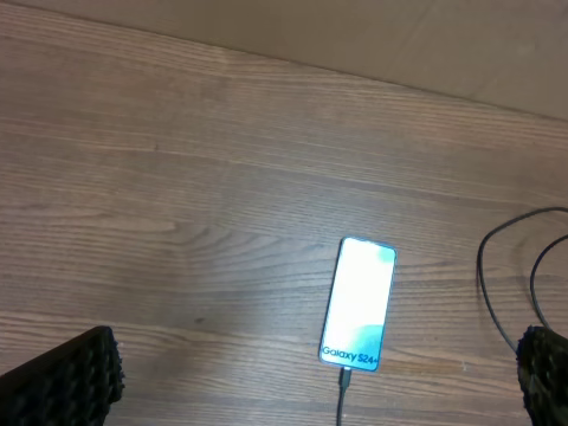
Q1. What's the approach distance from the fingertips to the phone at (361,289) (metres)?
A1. 0.328

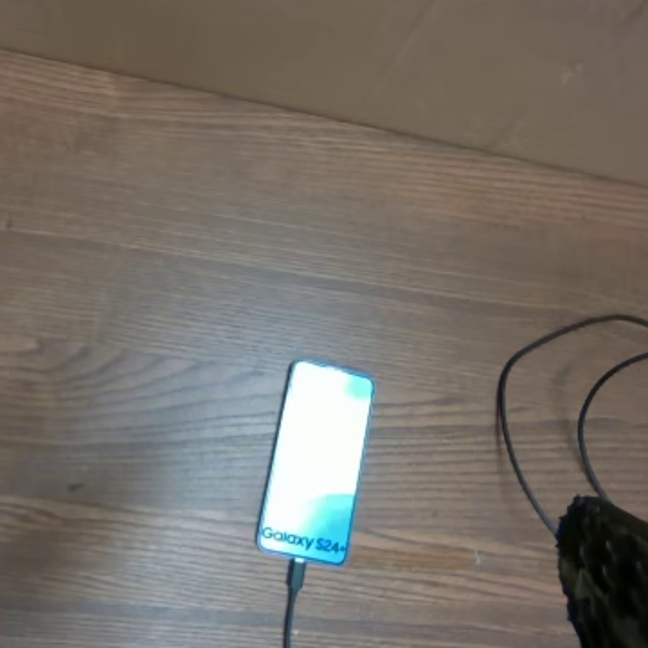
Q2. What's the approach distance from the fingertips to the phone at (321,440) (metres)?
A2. 0.328

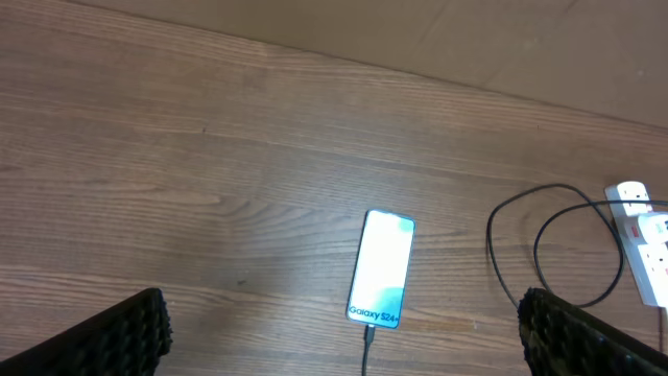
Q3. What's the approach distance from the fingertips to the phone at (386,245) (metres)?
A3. 0.336

